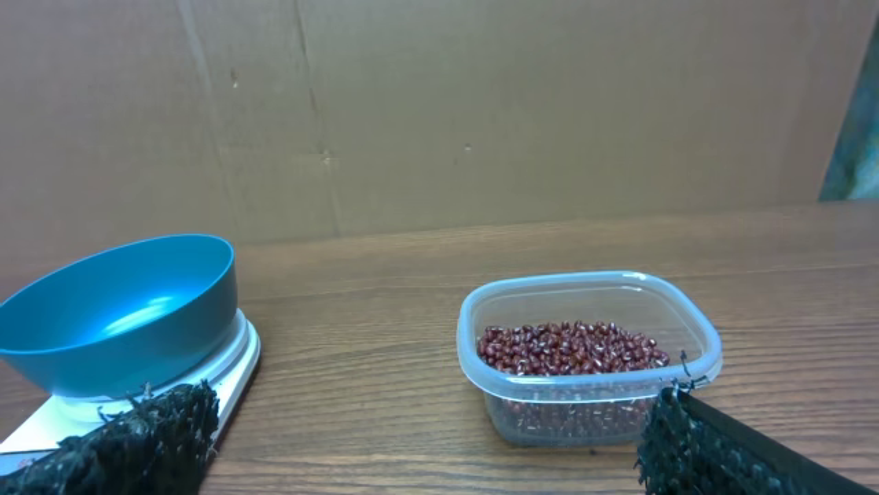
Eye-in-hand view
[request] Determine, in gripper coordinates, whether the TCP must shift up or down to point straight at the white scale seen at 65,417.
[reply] down
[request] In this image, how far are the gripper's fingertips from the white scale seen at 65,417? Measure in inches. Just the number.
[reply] 14.8
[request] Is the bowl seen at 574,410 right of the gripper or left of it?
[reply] right
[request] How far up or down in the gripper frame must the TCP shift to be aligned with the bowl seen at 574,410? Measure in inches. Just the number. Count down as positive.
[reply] 5.0
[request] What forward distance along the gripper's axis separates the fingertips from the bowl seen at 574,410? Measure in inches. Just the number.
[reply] 5.1
